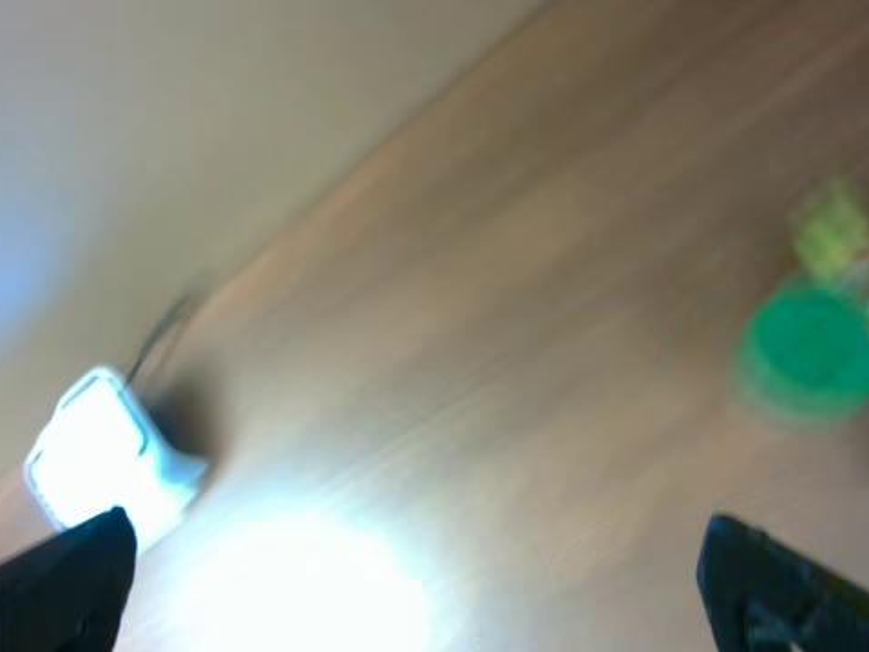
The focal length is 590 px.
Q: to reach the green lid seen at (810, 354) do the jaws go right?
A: Yes
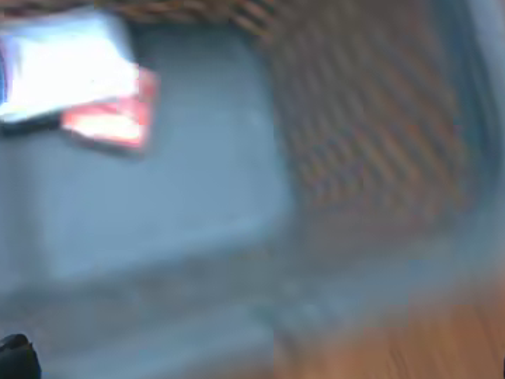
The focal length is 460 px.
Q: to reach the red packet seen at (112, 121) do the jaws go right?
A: No
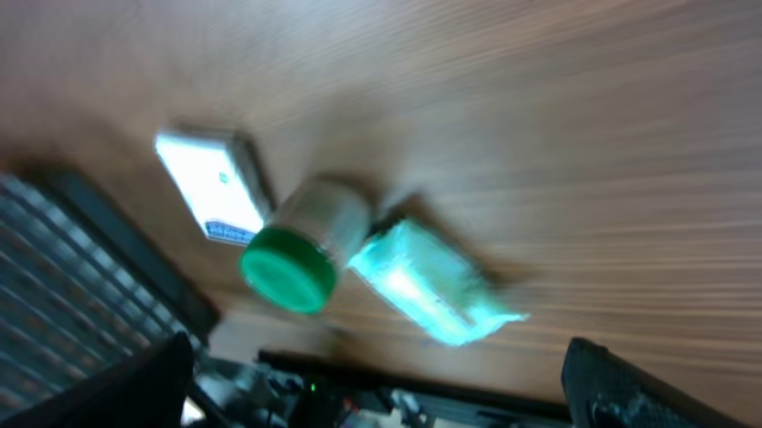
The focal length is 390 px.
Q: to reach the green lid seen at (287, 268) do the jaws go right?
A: No
